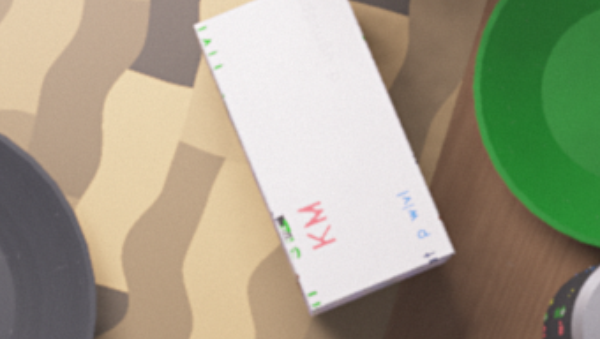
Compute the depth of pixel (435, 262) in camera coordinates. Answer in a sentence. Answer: The camera's distance to pixel (435, 262) comes out to 1048 mm.
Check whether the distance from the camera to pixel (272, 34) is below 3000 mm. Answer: Yes.
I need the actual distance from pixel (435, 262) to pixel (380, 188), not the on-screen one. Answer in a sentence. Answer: The Euclidean distance from pixel (435, 262) to pixel (380, 188) measures 42 mm.
